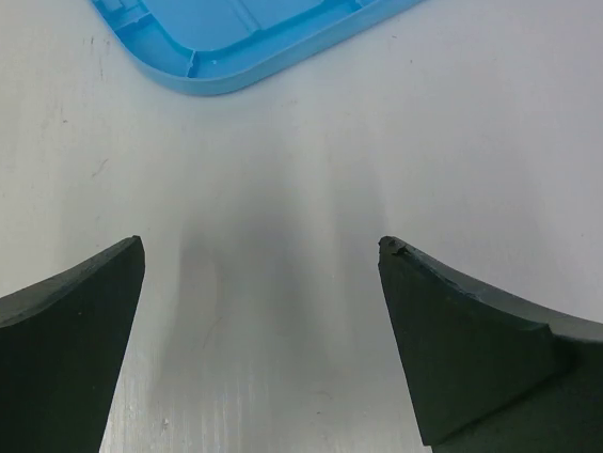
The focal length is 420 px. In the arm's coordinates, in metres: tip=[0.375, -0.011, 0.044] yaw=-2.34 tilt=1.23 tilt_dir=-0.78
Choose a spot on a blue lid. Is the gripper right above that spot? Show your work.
Blue lid: pixel (215, 15)
Going straight down, the gripper lands at: (258, 263)
Offset right in the image: about -0.023 m
Offset up in the image: about 0.125 m
Image right, in the arm's axes = (cos(yaw), sin(yaw)) = (cos(-2.34), sin(-2.34)) = (-0.696, -0.718)
Image up, in the arm's axes = (-sin(yaw), cos(yaw)) = (0.718, -0.696)
Move = offset right * image right + offset up * image up = -0.023 * (-0.696, -0.718) + 0.125 * (0.718, -0.696) = (0.106, -0.070) m
New position = tip + move = (0.375, -0.011) + (0.106, -0.070) = (0.481, -0.081) m
Length of the move = sqrt(0.106^2 + (-0.070)^2) = 0.127 m
Lined up (within 0.02 m)? 0.127 >= 0.02, so no
